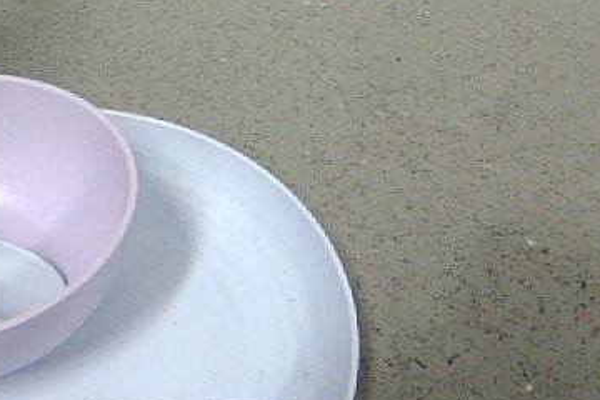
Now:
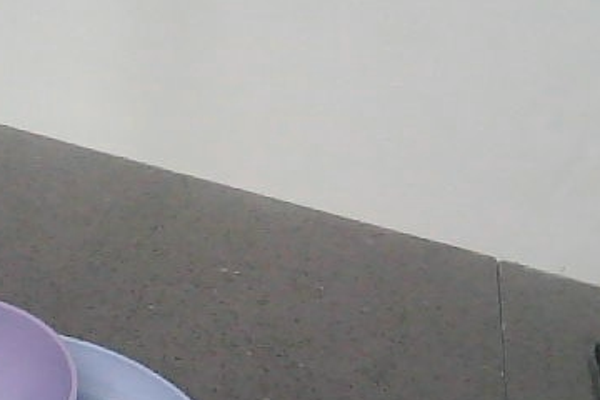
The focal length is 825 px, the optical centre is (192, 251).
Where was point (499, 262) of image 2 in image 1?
out of view
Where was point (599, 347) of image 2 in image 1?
out of view
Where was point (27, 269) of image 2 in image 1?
[75, 26]
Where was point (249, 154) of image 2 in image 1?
out of view
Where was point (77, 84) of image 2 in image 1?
out of view
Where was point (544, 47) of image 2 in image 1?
out of view
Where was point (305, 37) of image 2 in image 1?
out of view
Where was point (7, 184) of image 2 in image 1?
out of view
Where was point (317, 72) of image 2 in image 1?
out of view
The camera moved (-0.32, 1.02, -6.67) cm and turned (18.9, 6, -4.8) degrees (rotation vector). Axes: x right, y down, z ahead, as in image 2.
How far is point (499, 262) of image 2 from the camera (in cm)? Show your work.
In image 1: out of view, so can't triangulate
Depth ≈ 65.1 cm
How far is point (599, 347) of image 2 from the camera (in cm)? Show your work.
In image 1: out of view, so can't triangulate
Depth ≈ 54.9 cm
